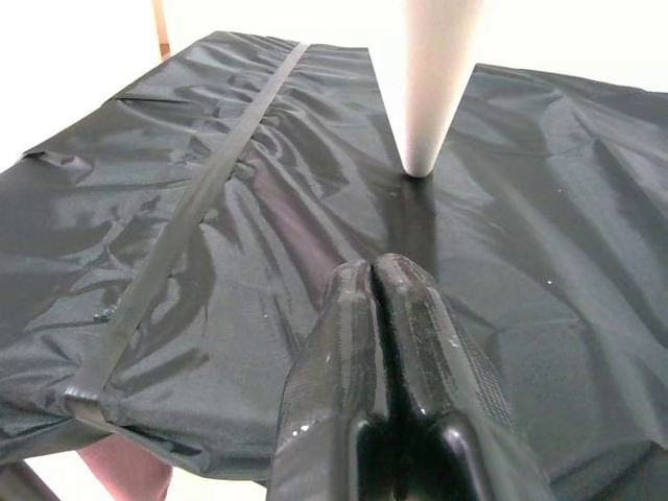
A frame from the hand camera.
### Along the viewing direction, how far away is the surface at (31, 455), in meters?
0.159 meters

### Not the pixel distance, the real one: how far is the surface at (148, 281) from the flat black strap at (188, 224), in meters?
0.037 meters

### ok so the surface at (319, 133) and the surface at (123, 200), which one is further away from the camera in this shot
The surface at (319, 133)

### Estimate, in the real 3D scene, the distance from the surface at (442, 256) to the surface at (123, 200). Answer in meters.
0.161 meters

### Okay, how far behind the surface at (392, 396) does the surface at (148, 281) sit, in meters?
0.121 meters

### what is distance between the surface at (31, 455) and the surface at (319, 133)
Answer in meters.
0.219 meters

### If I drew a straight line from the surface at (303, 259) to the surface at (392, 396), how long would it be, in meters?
0.135 meters

